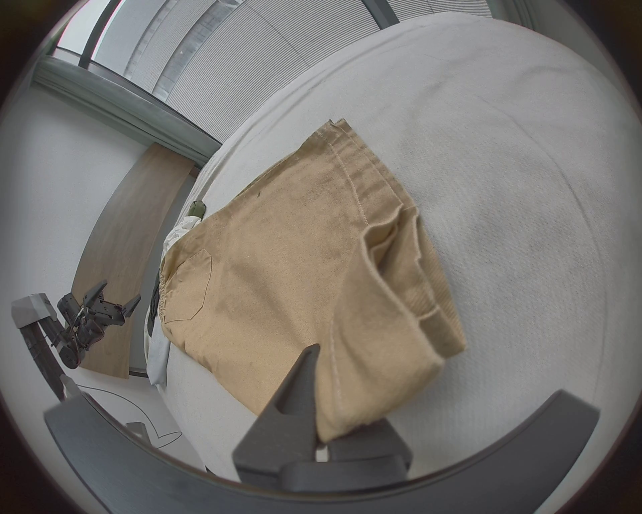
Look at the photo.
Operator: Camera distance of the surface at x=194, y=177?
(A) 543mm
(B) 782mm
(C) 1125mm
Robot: (C) 1125mm
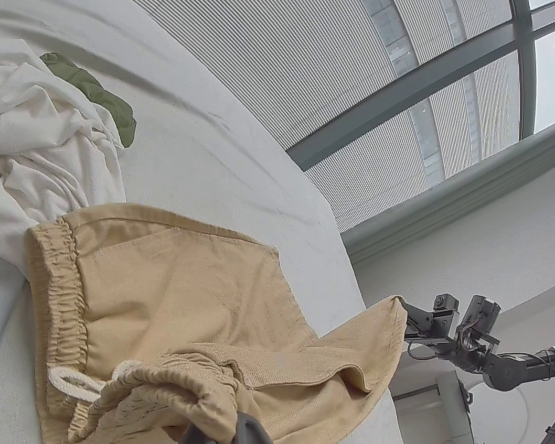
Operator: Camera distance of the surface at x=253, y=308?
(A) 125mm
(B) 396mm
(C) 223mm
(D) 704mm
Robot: (B) 396mm
